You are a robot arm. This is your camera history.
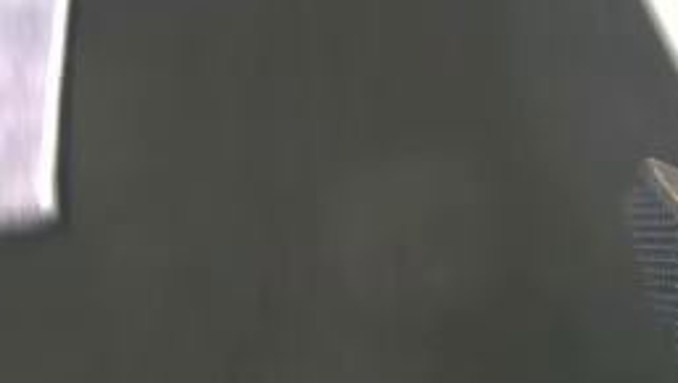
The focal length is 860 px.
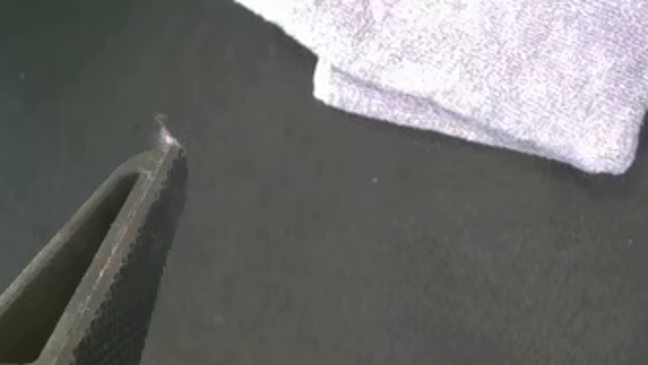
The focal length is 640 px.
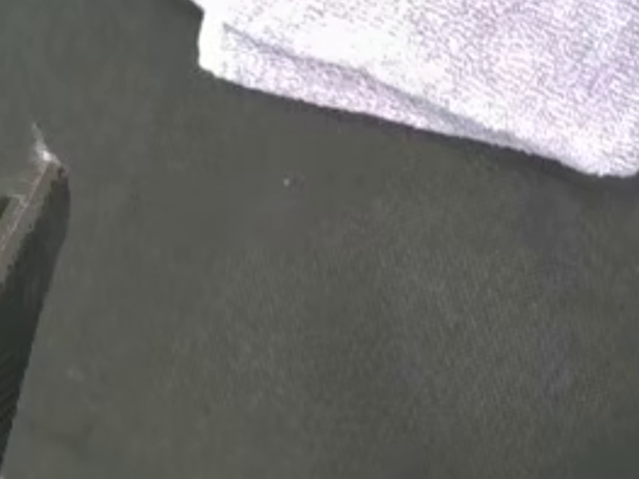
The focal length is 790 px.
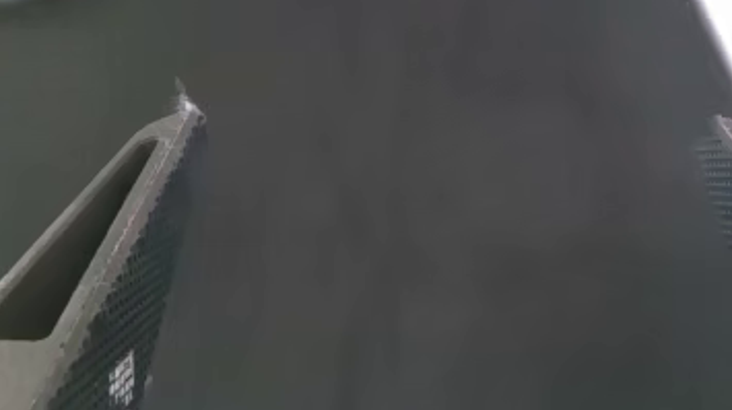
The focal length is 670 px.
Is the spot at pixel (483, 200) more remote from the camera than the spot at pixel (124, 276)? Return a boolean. True
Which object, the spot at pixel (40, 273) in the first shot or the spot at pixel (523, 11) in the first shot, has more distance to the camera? The spot at pixel (523, 11) in the first shot.
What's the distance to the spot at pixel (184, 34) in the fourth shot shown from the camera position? 43.7 cm.
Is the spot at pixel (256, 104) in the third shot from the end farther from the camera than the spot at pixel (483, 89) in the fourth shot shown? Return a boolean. False
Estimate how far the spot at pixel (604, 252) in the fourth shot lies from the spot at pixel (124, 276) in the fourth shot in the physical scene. 29.1 cm.
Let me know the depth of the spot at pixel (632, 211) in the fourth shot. 35.4 cm.
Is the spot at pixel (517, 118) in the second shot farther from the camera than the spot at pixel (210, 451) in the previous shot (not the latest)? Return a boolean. False
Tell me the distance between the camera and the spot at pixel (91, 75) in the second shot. 32.6 cm.
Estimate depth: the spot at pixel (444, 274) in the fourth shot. 33.1 cm.
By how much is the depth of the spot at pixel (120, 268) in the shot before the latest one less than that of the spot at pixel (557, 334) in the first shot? 8.4 cm.
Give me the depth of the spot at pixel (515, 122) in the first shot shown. 43.3 cm.
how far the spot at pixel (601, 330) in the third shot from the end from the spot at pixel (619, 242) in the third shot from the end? 4.1 cm.
